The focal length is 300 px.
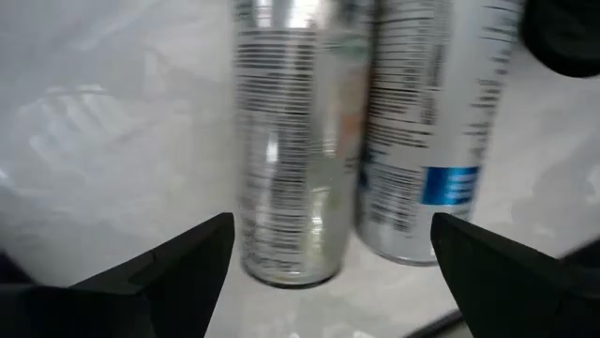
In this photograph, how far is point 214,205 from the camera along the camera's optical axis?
17.9cm

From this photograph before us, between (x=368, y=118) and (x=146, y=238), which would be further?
(x=146, y=238)

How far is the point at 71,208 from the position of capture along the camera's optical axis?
0.171 m

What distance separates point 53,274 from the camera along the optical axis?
18.4 centimetres

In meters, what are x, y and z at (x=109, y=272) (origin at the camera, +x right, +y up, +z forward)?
(-0.041, -0.021, 0.063)

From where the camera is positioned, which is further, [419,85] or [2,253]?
[2,253]

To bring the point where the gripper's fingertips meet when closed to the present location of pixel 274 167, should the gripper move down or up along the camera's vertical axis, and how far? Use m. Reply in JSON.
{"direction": "up", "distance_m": 0.021}

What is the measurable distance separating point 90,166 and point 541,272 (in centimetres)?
19.6

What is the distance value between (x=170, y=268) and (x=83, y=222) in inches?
5.79

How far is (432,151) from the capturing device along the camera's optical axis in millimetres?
120

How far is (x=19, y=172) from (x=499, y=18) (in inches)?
9.26

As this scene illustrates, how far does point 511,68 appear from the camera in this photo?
17.0 centimetres

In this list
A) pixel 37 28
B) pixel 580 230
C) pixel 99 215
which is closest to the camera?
pixel 37 28

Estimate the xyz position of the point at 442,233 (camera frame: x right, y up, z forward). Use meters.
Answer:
(0.046, -0.020, 0.099)

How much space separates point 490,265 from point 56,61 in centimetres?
19.8

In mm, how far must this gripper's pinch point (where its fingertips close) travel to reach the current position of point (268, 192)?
28

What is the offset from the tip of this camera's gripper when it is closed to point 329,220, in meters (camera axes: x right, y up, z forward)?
(0.001, -0.001, 0.019)

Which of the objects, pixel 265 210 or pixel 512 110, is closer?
pixel 265 210

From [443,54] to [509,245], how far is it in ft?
0.225

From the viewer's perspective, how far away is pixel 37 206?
16.9 centimetres

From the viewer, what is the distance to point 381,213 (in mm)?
137

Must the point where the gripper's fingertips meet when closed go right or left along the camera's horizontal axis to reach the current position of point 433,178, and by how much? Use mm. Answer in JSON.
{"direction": "right", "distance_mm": 43}

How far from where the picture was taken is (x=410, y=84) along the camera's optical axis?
11.6cm

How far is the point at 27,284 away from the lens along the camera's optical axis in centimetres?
18.3

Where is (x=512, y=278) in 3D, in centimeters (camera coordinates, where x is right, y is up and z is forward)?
(4.9, -2.5, 7.0)

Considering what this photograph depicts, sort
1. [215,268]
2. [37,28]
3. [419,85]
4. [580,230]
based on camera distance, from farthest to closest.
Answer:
[580,230] > [37,28] > [419,85] > [215,268]

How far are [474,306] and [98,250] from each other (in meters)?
0.197
